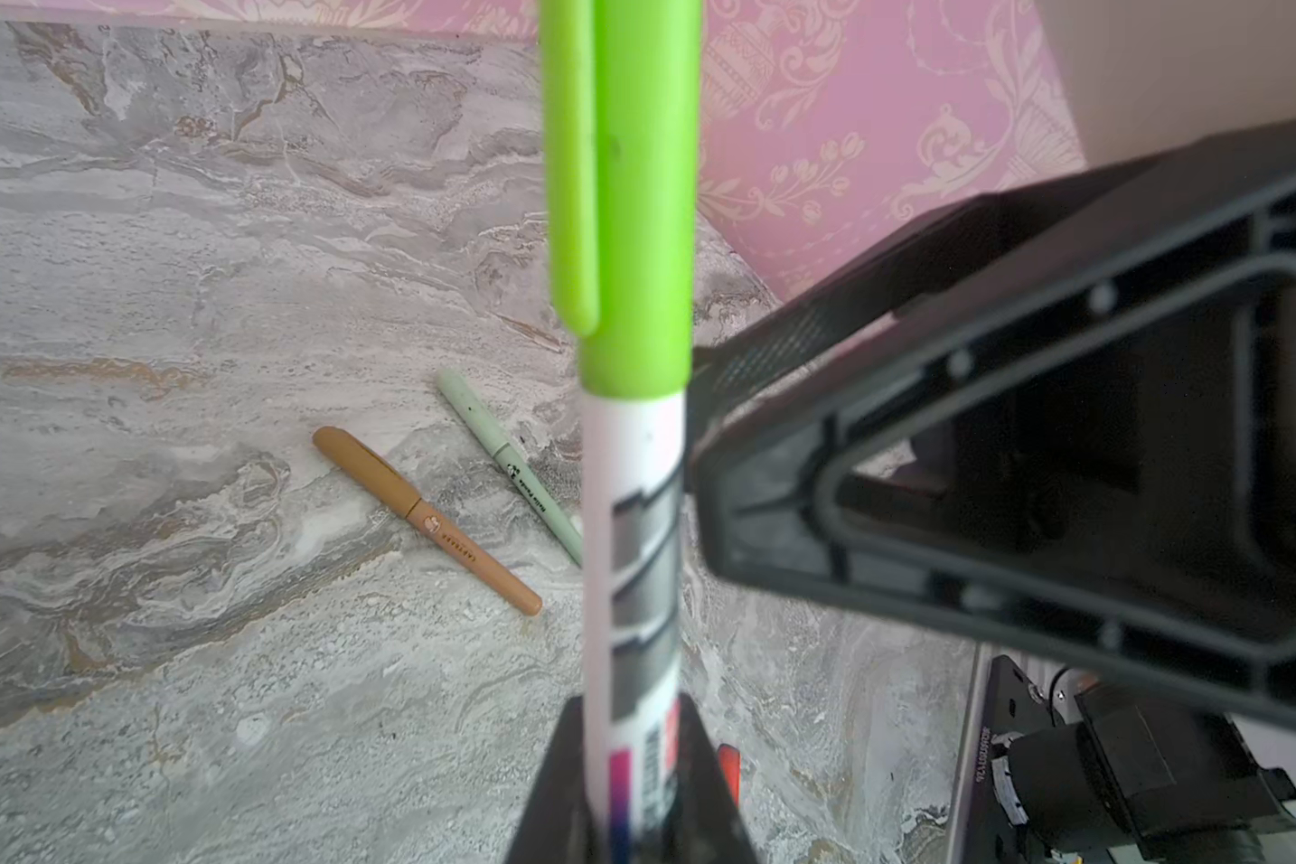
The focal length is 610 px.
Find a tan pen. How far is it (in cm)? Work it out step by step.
Pixel: (335, 441)
Edges: (319, 429), (539, 609)
Span in the image = sqrt((539 - 319)^2 + (609 - 429)^2) = 284 px
True span: about 13.8 cm
Distance from the camera = focal length * true span / span in the image = 610 * 13.8 / 284 = 29.6 cm
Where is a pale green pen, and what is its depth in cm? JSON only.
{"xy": [450, 380], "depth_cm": 36.1}
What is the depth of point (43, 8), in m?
0.365
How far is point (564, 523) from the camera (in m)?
0.346
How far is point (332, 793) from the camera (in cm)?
23.3
